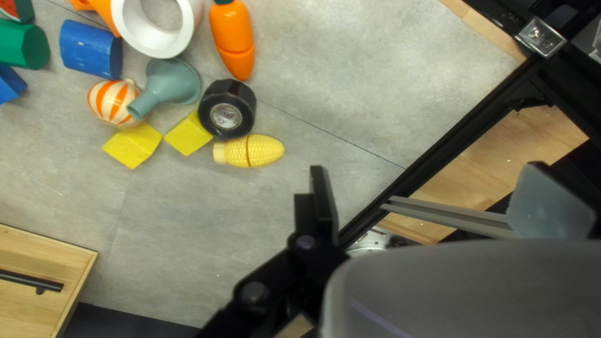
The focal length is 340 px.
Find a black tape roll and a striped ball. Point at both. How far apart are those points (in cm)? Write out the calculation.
Black tape roll: at (228, 102), depth ≈ 32.2 cm
Striped ball: at (111, 94), depth ≈ 30.9 cm
Offset in the image plane ≈ 10.5 cm
Depth offset = 32.2 - 30.9 = 1.3 cm
Straight-line distance = √(offset in the image plane² + depth offset²) = √(10.5² + 1.3²) = 10.6 cm
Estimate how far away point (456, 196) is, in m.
0.44
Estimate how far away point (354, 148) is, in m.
0.40
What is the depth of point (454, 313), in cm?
6.6
